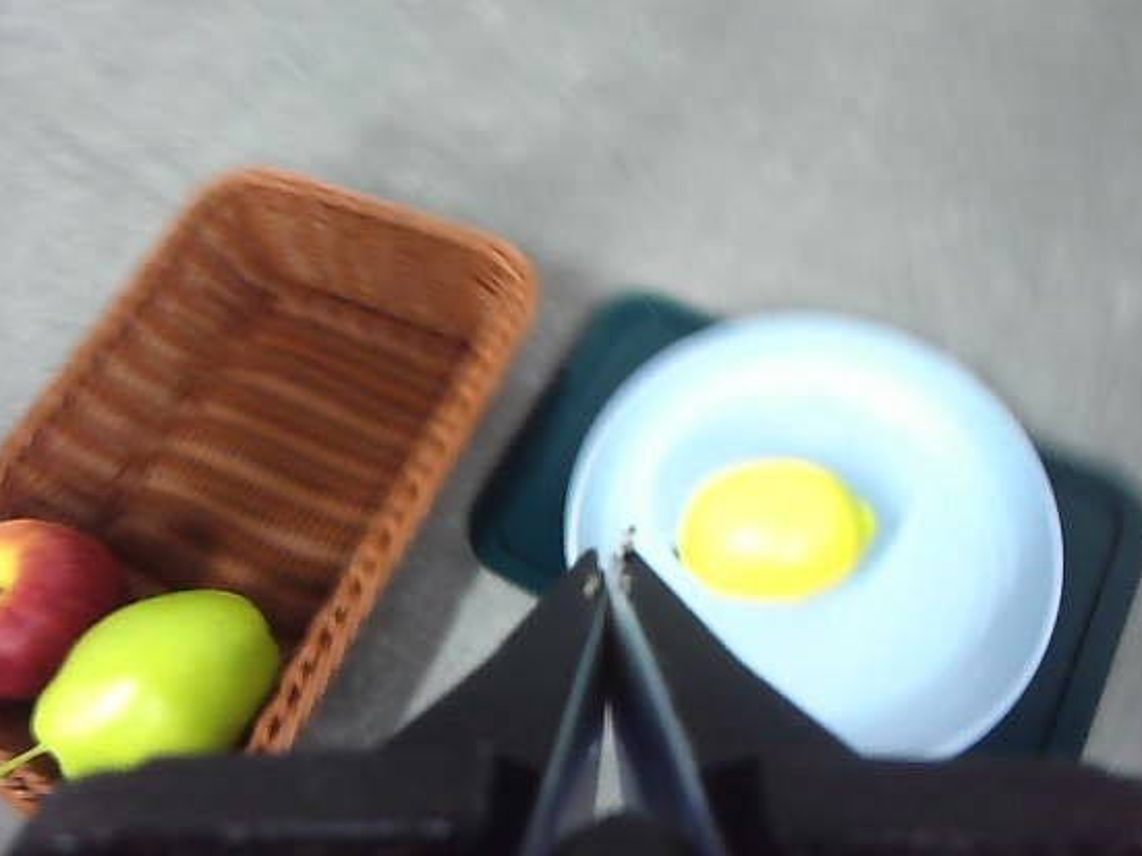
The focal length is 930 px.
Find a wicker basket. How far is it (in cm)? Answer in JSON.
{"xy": [258, 425], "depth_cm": 42.3}
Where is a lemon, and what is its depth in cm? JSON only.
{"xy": [774, 529], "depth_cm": 34.9}
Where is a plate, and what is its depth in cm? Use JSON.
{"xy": [908, 655], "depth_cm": 34.9}
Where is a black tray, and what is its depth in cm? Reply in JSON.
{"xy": [517, 525], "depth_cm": 39.0}
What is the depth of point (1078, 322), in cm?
43.1
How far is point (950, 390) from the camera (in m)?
0.374
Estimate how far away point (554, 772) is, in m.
0.081
